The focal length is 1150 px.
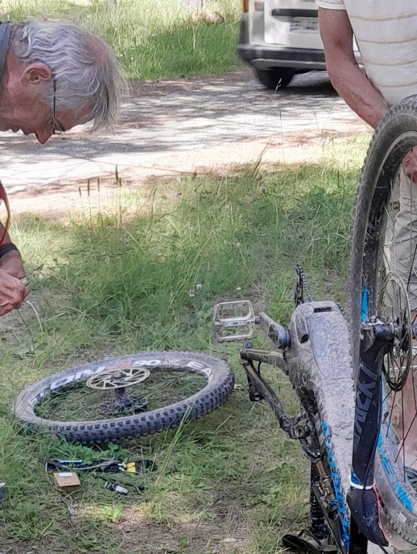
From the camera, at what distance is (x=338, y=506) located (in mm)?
3015

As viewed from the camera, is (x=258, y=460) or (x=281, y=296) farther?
(x=281, y=296)

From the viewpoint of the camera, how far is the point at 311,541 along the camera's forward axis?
11.9 feet

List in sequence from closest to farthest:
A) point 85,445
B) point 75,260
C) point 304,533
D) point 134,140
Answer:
point 304,533 < point 85,445 < point 75,260 < point 134,140

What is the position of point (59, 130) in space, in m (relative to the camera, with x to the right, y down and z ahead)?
(-0.44, -0.43, 3.38)

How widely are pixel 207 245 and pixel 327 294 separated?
0.76m

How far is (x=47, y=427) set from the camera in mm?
4381

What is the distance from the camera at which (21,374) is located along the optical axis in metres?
5.07

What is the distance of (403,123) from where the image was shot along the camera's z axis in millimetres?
2926

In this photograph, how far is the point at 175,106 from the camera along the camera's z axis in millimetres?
11510

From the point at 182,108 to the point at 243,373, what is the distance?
6694 mm

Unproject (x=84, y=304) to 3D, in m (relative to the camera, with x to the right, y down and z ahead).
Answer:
(-0.62, 0.14, 5.71)

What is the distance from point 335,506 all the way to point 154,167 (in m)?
5.80

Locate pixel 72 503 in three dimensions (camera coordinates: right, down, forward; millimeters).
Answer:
(-487, 810, 4032)

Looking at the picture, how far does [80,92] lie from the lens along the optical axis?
3217 mm

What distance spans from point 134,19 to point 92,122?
1235 centimetres

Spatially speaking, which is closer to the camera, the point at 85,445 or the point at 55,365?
the point at 85,445

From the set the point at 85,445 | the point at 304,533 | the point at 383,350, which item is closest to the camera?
the point at 383,350

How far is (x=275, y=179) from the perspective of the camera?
7.83m

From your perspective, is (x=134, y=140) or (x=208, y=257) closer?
(x=208, y=257)

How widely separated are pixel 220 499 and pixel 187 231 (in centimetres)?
263

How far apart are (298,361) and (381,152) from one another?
708mm

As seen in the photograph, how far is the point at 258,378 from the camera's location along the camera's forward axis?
3.91m
